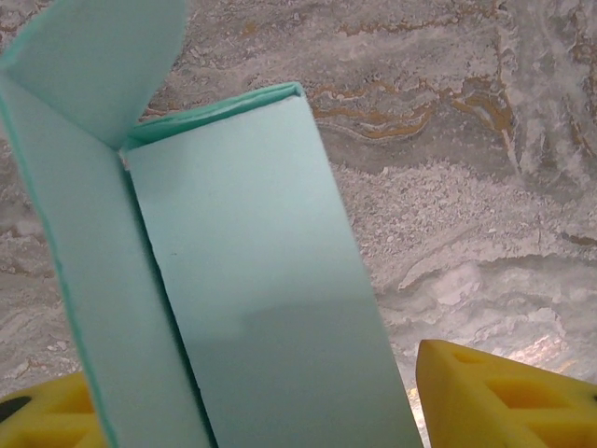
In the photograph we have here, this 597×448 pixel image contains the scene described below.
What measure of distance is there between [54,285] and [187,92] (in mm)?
120

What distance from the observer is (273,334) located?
74 mm

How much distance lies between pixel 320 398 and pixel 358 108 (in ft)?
0.461

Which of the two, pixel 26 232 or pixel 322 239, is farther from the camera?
pixel 26 232

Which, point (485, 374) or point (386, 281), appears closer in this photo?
point (485, 374)

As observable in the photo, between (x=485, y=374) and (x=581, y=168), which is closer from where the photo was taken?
(x=485, y=374)

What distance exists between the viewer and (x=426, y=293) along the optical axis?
0.176 meters

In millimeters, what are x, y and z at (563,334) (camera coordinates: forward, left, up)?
(172, -124, -52)

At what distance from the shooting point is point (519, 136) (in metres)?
0.173

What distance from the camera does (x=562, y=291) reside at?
17.2 cm

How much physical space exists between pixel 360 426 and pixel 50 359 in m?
0.184

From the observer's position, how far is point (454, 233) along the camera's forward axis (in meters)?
0.175

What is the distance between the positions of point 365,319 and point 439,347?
0.021m

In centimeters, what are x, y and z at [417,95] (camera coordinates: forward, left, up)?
(17.6, -5.5, 6.2)

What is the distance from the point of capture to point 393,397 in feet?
0.244

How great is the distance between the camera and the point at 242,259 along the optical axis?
0.075m

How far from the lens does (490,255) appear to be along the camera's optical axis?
0.174m

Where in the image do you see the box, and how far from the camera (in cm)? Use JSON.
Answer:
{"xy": [252, 280], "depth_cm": 7.5}
